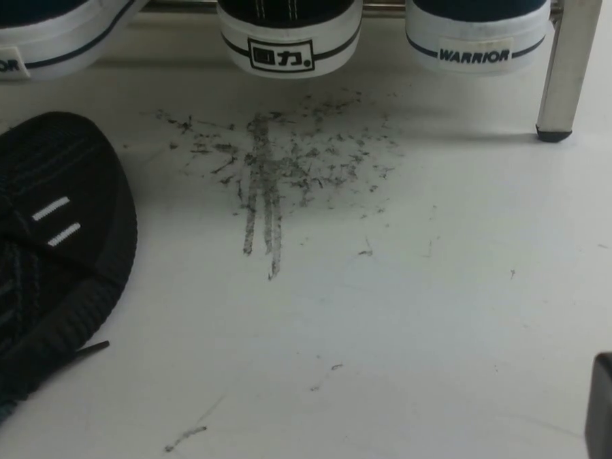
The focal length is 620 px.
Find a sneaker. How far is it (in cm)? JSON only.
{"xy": [292, 38], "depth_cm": 28.8}
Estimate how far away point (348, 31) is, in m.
0.30
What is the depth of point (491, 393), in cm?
26.0
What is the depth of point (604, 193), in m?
0.36
